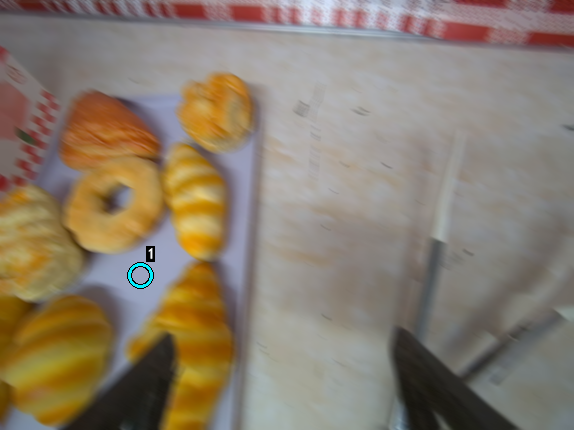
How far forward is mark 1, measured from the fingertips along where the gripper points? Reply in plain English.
Something like 12.9 cm.

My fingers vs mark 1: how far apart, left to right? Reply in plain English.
Estimate: 13.9 cm left.

